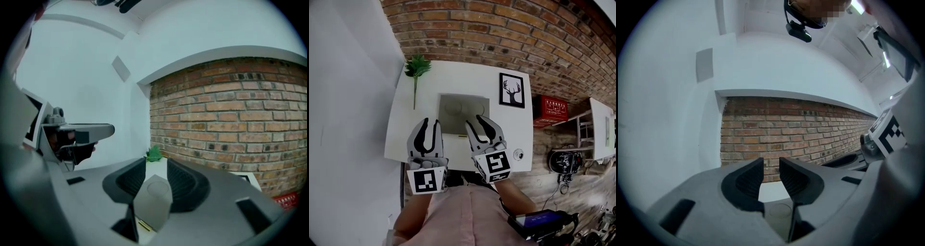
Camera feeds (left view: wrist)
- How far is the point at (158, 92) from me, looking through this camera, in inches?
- About 24.4 inches.
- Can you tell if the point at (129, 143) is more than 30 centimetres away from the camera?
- Yes.
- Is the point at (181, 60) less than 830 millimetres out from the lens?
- Yes.
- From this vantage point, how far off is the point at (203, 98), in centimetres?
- About 38.7 centimetres.
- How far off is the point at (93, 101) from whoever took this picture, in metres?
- About 0.440 metres.
